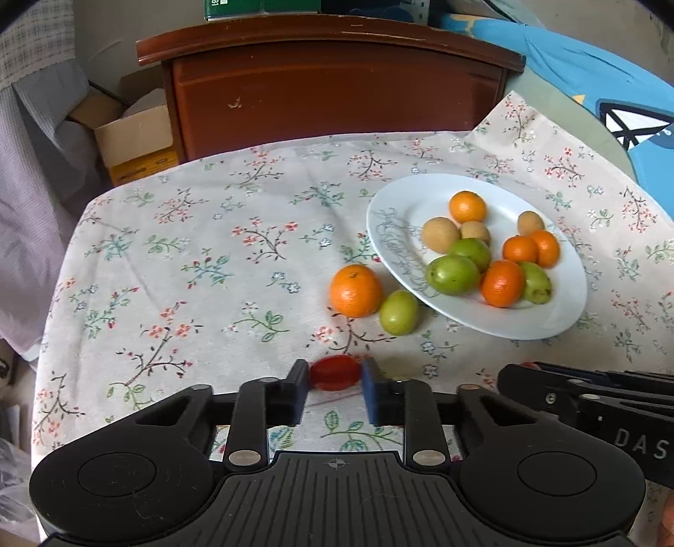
toward the cardboard box at (137,149), the camera-relative depth direction for the green fruit at (399,312): farther
the on-screen vertical direction for getting the cardboard box at (137,149) to the smaller red tomato at (335,373) is down
the location of the white plate at (401,208) relative to the smaller red tomato at (335,373), in camera left/right, up/down, forward/back: 2 inches right, 5 inches up and 4 inches forward
If the white plate at (401,208) were picked up and set down at the cardboard box at (137,149), it would have traveled across the image to the left.
Carrying the green fruit at (399,312) to the cardboard box at (137,149) means a horizontal move to the left in the frame.
